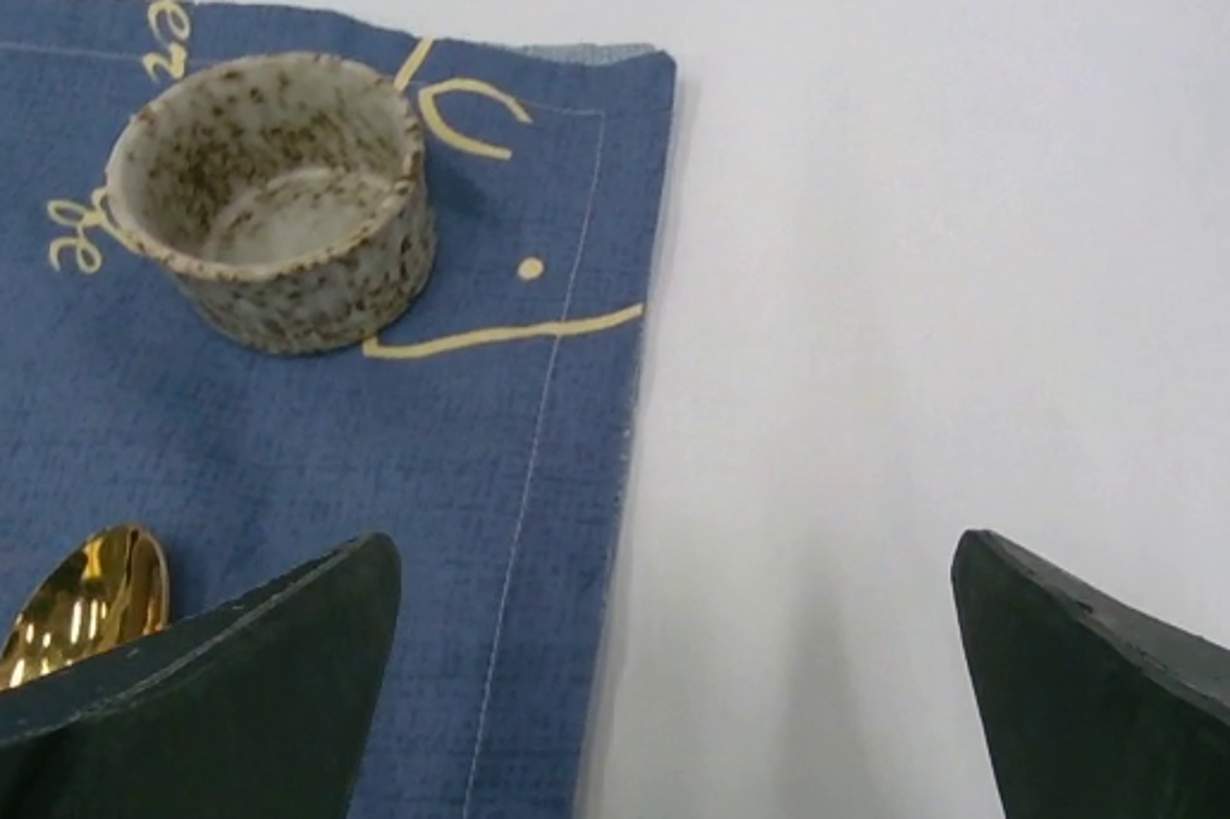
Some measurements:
A grasp on the cup requires a jaw opening of about 3 in.
Taking depth into account, the placemat at (469,435) and the cup at (266,180) are 4 in apart.
